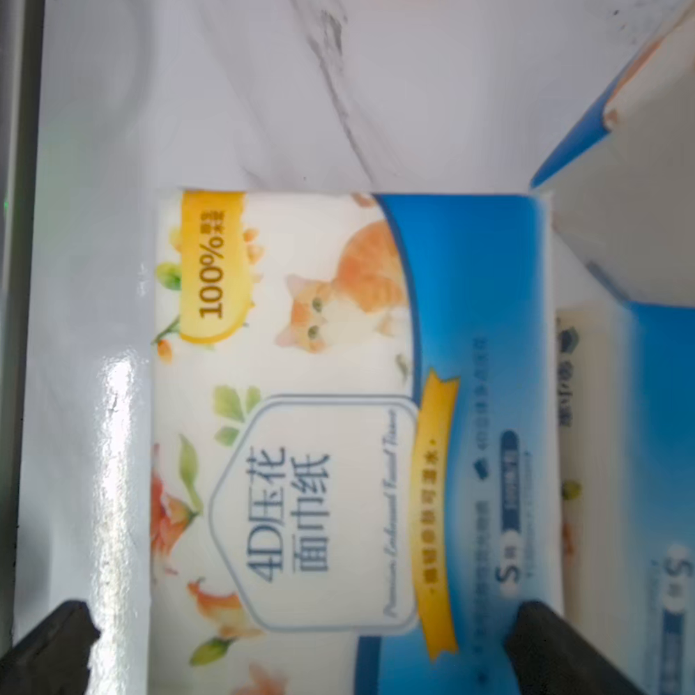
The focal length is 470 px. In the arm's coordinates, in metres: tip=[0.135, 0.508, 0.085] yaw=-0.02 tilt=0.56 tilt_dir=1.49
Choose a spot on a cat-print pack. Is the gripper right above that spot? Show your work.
Cat-print pack: pixel (350, 524)
Where the gripper would land: (303, 632)
Error right in the image ~ 0.009 m
Error up in the image ~ 0.020 m
Image right, in the arm's axes = (cos(yaw), sin(yaw)) = (cos(-0.02), sin(-0.02)) = (1.000, -0.020)
Image up, in the arm's axes = (-sin(yaw), cos(yaw)) = (0.020, 1.000)
Move = error right * image right + error up * image up = 0.009 * (1.000, -0.020) + 0.020 * (0.020, 1.000) = (0.009, 0.020) m
Target = tip + move = (0.135, 0.508) + (0.009, 0.020) = (0.144, 0.528) m
Distance to move = sqrt(0.009**2 + 0.020**2) = 0.022 m
Lined up (within 0.02 m)? 0.022 >= 0.02, so no
